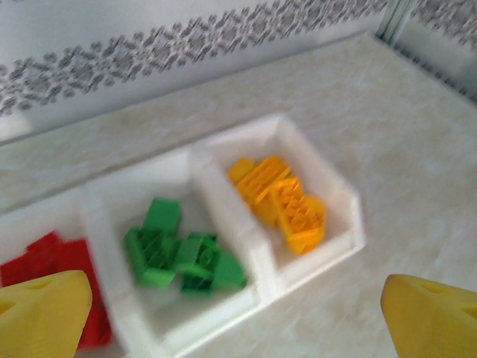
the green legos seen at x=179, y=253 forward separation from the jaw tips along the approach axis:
0.162m
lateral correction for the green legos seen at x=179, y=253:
Left
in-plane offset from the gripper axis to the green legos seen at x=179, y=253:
Left by 0.056m; down by 0.122m
